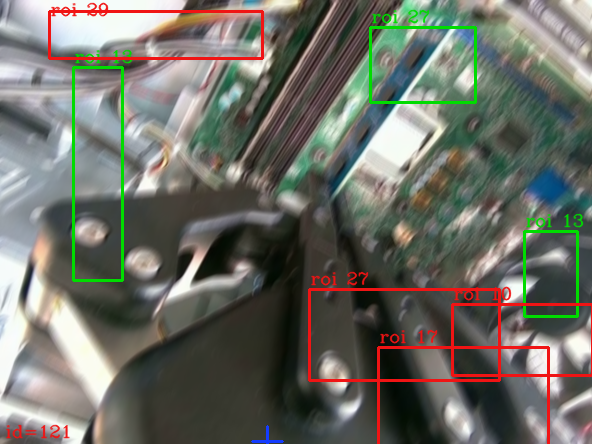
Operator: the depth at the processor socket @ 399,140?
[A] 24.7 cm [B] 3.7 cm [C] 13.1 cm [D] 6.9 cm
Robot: [A]
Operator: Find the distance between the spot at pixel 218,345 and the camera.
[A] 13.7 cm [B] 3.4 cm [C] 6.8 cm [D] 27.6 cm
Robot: [C]
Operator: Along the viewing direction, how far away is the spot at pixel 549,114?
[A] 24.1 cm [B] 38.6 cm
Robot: [A]
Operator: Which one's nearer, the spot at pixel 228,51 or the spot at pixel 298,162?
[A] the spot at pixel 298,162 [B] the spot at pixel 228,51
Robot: [B]
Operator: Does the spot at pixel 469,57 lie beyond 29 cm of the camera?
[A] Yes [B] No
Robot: [B]
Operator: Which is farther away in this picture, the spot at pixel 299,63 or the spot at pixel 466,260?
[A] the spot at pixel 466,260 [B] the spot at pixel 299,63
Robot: [A]
